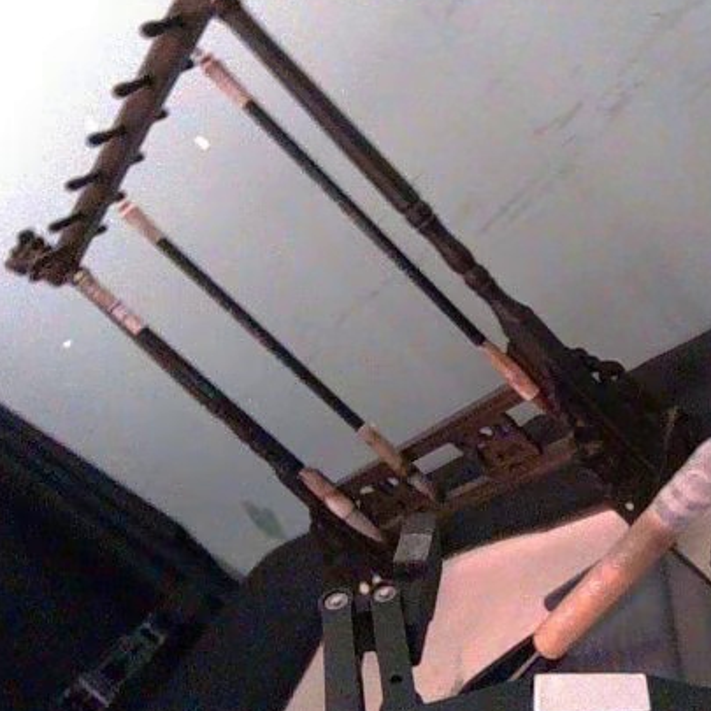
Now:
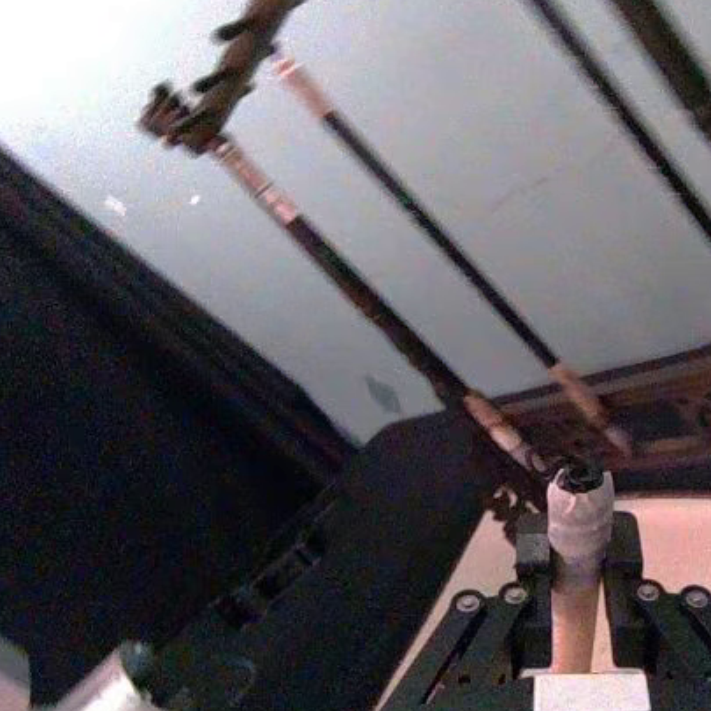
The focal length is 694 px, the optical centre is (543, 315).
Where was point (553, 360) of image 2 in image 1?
[361, 423]
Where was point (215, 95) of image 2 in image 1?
[70, 233]
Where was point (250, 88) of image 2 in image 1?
[101, 228]
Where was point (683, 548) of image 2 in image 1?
[493, 581]
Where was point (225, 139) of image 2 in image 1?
[80, 269]
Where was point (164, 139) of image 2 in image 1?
[27, 277]
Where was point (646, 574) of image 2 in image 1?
[465, 610]
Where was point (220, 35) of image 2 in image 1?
[70, 186]
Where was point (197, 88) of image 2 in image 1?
[54, 228]
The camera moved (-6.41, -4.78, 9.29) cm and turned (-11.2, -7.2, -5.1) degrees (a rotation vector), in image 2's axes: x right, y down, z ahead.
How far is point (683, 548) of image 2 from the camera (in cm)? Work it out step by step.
Match in image 1: (493, 581)
Lens distortion: small
Without the rotation = (493, 581) rotated by (11.2, 7.2, 5.1) degrees = (564, 433)
Disparity in x = 564 - 683 = -119 px
Pixels from centre = 564 - 543 = 21 px
Depth = (focal length · move right - pixels from centre · move ahead) / disparity = (694 · (-6.41) - 21 · 9.29) / (-119) = (-4448.54 - 195.09) / (-119) = -4643.63 / (-119) = 39.0 cm
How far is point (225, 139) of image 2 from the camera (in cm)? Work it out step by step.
Match in image 1: (80, 269)
Lens distortion: small
Without the rotation = (80, 269) rotated by (11.2, 7.2, 5.1) degrees = (194, 101)
Disparity in y = 101 - 139 = -38 px
Pixels from centre = 101 - 315 = -214 px
Depth = (focal length · move down - pixels from centre · move ahead) / disparity = (694 · (-4.78) - (-214) · 9.29) / (-38) = (-3317.32 - (-1988.06)) / (-38) = -1329.26 / (-38) = 35.0 cm
